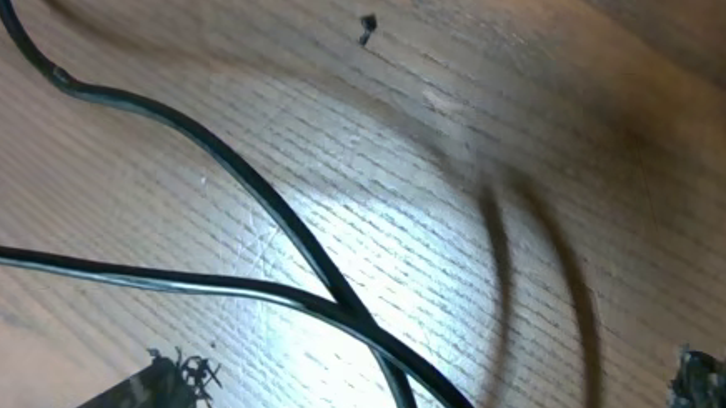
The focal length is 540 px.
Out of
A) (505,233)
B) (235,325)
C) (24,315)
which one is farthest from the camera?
(24,315)

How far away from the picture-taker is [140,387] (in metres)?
0.096

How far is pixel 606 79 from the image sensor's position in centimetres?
12.0

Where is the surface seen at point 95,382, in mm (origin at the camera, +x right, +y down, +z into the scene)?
(-102, 69, 219)

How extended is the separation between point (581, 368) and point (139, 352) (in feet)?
0.510

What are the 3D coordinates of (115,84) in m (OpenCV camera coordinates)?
(-0.078, -0.038, 0.182)

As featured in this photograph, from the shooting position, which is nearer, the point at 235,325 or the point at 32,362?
the point at 235,325

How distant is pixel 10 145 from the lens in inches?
8.25

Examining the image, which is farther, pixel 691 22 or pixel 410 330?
pixel 410 330

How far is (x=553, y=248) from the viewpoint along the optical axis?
134 mm

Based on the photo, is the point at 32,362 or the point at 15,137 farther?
the point at 32,362

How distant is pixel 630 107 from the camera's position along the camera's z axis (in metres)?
0.119

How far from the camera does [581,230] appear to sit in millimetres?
130

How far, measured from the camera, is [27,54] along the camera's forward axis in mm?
194

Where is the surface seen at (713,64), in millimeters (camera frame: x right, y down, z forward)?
(77, -31, 110)

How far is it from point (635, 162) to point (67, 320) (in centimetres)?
20.8

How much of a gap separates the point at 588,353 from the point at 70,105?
0.182 metres

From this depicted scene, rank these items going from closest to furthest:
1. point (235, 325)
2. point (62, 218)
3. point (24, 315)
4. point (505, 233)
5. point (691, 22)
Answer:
1. point (691, 22)
2. point (505, 233)
3. point (235, 325)
4. point (62, 218)
5. point (24, 315)

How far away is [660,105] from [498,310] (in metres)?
0.066

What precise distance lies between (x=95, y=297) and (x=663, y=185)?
194mm

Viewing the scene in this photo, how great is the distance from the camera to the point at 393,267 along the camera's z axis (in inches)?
6.07

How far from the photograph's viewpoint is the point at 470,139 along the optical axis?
137 millimetres

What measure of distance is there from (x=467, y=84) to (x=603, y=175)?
40mm
